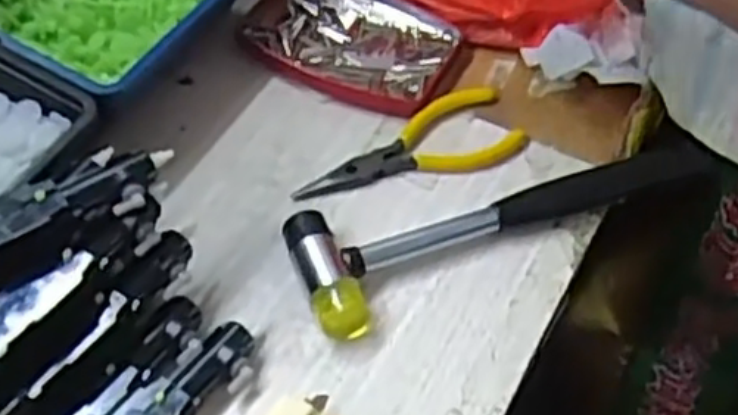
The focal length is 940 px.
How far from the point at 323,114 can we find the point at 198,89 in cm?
7.4

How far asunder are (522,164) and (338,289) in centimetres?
14.1

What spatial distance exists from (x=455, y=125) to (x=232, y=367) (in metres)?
0.193

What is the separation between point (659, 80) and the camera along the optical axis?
19.85 inches

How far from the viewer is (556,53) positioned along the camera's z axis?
0.513 m

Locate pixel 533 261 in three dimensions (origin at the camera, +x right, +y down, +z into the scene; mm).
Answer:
(82, 26, 465)

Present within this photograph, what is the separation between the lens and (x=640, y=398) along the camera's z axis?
90.6 centimetres

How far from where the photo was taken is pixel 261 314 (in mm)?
444

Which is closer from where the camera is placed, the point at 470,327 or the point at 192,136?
the point at 470,327

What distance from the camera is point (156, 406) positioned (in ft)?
1.293

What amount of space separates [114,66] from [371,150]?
0.144 meters

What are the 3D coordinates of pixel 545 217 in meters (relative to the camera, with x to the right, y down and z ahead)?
(0.091, 0.005, 0.477)

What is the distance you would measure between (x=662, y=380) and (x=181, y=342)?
59.2cm

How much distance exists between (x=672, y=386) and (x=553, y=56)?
18.80 inches

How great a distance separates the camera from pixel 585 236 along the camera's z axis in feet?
1.567

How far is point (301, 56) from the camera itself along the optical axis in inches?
21.42

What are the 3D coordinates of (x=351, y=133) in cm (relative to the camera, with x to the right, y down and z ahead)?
(-0.9, -4.1, 51.3)

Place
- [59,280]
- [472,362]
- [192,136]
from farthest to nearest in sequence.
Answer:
[192,136]
[472,362]
[59,280]

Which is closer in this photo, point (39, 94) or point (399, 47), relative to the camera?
point (39, 94)

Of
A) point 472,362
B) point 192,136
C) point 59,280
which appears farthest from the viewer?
point 192,136

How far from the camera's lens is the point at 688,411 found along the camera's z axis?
0.879 meters

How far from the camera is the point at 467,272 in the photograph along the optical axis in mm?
460

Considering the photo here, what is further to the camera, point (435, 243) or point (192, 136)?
point (192, 136)
